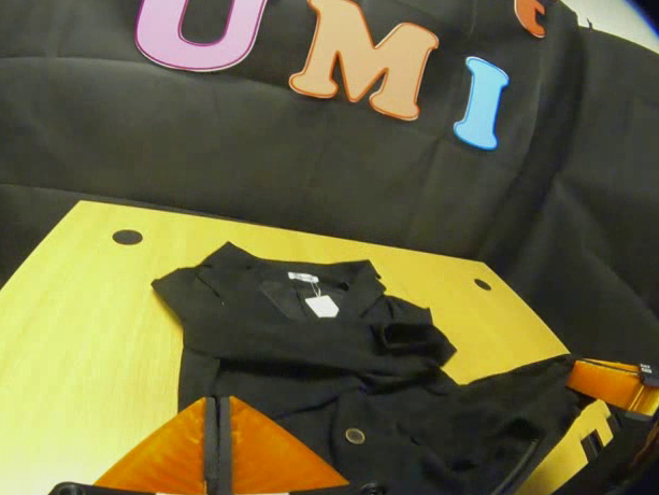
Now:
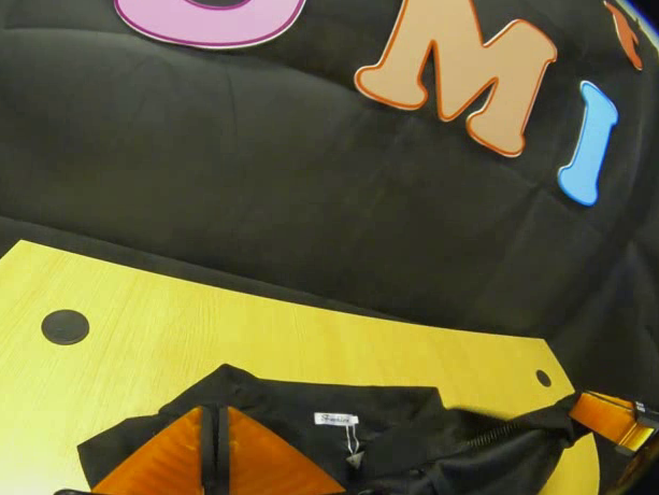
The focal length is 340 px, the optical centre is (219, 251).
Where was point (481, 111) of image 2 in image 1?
[378, 92]
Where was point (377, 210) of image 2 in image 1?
[316, 163]
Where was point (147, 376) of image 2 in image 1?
[187, 252]
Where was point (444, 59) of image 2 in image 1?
[346, 62]
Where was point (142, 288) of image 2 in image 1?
[173, 218]
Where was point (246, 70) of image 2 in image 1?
[223, 83]
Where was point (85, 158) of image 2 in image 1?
[125, 144]
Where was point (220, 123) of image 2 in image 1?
[211, 117]
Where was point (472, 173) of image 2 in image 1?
[382, 134]
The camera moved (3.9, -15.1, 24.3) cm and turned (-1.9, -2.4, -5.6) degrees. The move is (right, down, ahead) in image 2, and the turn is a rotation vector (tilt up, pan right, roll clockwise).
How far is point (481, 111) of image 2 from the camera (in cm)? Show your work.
In image 1: (378, 92)
Lens distortion: too large to triangulate
Depth by eye: about 33.5 cm
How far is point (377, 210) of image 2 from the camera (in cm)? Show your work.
In image 1: (316, 163)
Lens distortion: too large to triangulate
Depth by eye: about 44.1 cm
